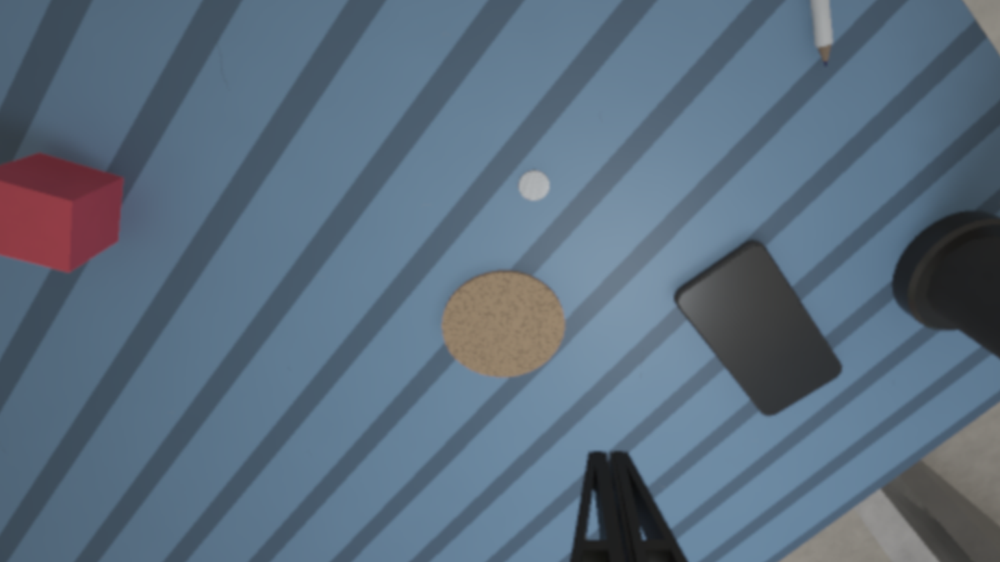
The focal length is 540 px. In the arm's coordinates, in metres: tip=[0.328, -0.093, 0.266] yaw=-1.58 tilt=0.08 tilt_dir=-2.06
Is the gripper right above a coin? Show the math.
Coin: pixel (533, 184)
Going straight down, the gripper lands at: (533, 173)
Gap right in the picture ≈ 0.000 m
Gap up in the picture ≈ -0.007 m
Picture right, in the arm's axes = (cos(yaw), sin(yaw)) = (cos(-1.58), sin(-1.58)) = (-0.009, -1.000)
Picture up, in the arm's axes = (-sin(yaw), cos(yaw)) = (1.000, -0.009)
Move = gap right × picture right + gap up × picture up = 0.000 × (-0.009, -1.000) + (-0.007) × (1.000, -0.009) = (-0.007, 0.000) m
Target = tip + move = (0.328, -0.093) + (-0.007, 0.000) = (0.321, -0.093) m
Distance to move = √((-0.007)² + 0.000²) = 0.007 m
Lined up (within 0.02 m)? 0.007 < 0.02, so yes
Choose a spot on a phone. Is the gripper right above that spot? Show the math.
Phone: pixel (757, 329)
Going straight down, the gripper lands at: (533, 173)
Gap right in the picture ≈ 0.167 m
Gap up in the picture ≈ -0.118 m
Picture right, in the arm's axes = (cos(yaw), sin(yaw)) = (cos(-1.58), sin(-1.58)) = (-0.009, -1.000)
Picture up, in the arm's axes = (-sin(yaw), cos(yaw)) = (1.000, -0.009)
Move = gap right × picture right + gap up × picture up = 0.167 × (-0.009, -1.000) + (-0.118) × (1.000, -0.009) = (-0.120, -0.166) m
Target = tip + move = (0.328, -0.093) + (-0.120, -0.166) = (0.208, -0.259) m
Distance to move = √((-0.120)² + (-0.166)²) = 0.205 m
Lined up (within 0.02 m)? 0.205 ≥ 0.02, so no
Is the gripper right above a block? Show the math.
Block: pixel (47, 210)
Going straight down, the gripper lands at: (533, 173)
Gap right in the picture ≈ -0.258 m
Gap up in the picture ≈ -0.005 m
Picture right, in the arm's axes = (cos(yaw), sin(yaw)) = (cos(-1.58), sin(-1.58)) = (-0.009, -1.000)
Picture up, in the arm's axes = (-sin(yaw), cos(yaw)) = (1.000, -0.009)
Move = gap right × picture right + gap up × picture up = -0.258 × (-0.009, -1.000) + (-0.005) × (1.000, -0.009) = (-0.003, 0.258) m
Target = tip + move = (0.328, -0.093) + (-0.003, 0.258) = (0.325, 0.165) m
Distance to move = √((-0.003)² + 0.258²) = 0.258 m
Lined up (within 0.02 m)? 0.258 ≥ 0.02, so no
